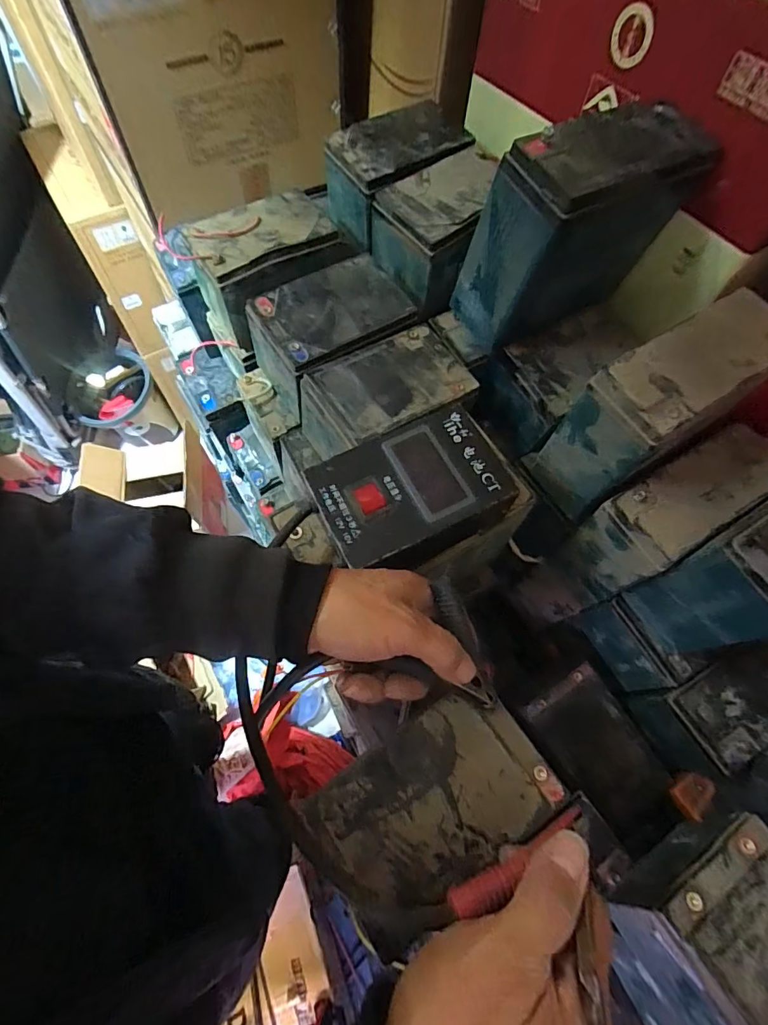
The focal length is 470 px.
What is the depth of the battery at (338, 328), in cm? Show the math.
Edges: (264, 376), (385, 273)
Actual size ≈ 17.4 cm
Apparent size = √((385 − 264)² + (376 − 273)²) = 159 px
Distance from the camera = focal length × actual size ÷ apparent size = 470 × 17.4 ÷ 159 = 51.4 cm
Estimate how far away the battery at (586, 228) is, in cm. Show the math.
Edges: (672, 106), (474, 342)
Actual size ≈ 29.0 cm
Apparent size = √((672 − 474)² + (342 − 106)²) = 308 px
Distance from the camera = focal length × actual size ÷ apparent size = 470 × 29.0 ÷ 308 = 44.3 cm
